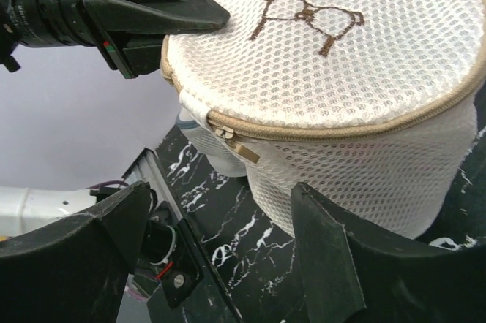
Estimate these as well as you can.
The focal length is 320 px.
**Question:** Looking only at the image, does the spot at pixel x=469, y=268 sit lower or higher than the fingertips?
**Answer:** lower

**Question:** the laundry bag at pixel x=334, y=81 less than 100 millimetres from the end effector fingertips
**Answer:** yes

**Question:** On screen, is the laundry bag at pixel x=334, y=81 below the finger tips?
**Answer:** no

